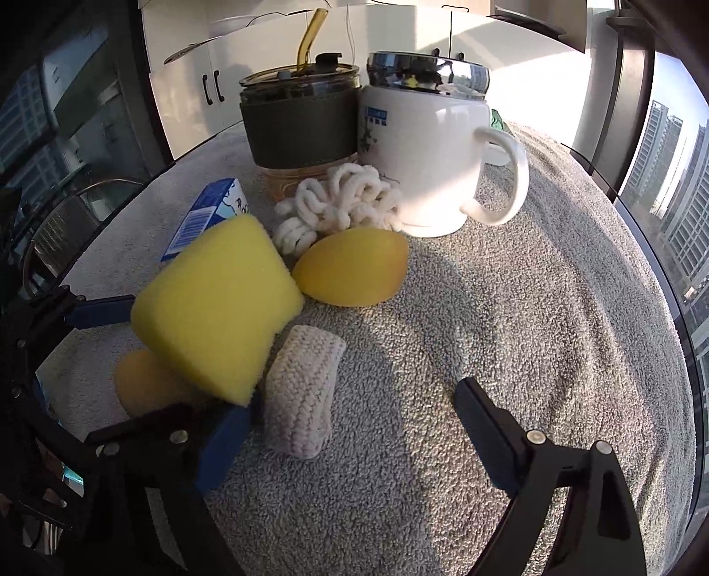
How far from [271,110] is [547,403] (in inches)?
8.93

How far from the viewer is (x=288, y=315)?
0.122m

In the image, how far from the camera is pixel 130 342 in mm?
134

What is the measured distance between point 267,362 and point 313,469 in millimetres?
50

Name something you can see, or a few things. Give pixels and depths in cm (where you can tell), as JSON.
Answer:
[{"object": "shiny lid", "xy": [428, 74]}, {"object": "grey towel-covered table", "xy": [510, 310], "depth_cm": 13.8}, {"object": "yellow foam sponge block", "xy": [213, 306], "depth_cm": 7.9}, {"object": "yellow egg-shaped sponge", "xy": [350, 273], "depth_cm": 12.1}, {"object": "off-white knitted roll", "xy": [301, 390], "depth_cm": 9.2}, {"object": "dark green sleeve", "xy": [301, 129], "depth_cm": 14.0}]

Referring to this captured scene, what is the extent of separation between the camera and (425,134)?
119 millimetres

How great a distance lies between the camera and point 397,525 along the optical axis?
3.21 inches

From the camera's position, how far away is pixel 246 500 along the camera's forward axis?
8.7 cm

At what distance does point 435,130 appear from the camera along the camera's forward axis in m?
0.116

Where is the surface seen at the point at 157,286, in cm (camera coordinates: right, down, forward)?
(-5.8, -0.6, 6.4)

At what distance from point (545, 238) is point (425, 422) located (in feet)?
0.591

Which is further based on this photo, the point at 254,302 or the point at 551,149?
the point at 551,149

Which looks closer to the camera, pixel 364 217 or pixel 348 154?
pixel 364 217

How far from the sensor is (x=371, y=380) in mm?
120

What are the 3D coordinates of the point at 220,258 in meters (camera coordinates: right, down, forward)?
(-0.046, -0.016, 0.083)

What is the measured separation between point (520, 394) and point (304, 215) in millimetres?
141

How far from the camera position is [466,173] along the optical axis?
0.137m

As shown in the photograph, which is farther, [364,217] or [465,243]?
[465,243]
